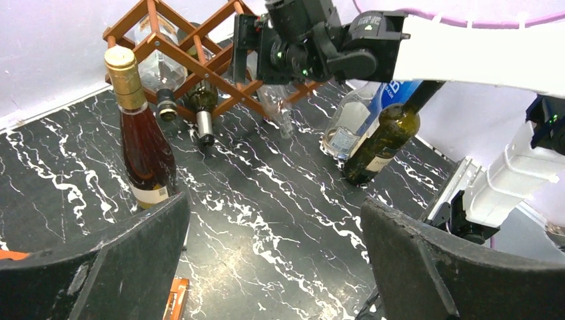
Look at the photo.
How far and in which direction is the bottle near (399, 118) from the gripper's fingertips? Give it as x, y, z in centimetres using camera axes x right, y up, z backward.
(21.4, 9.5, -34.8)
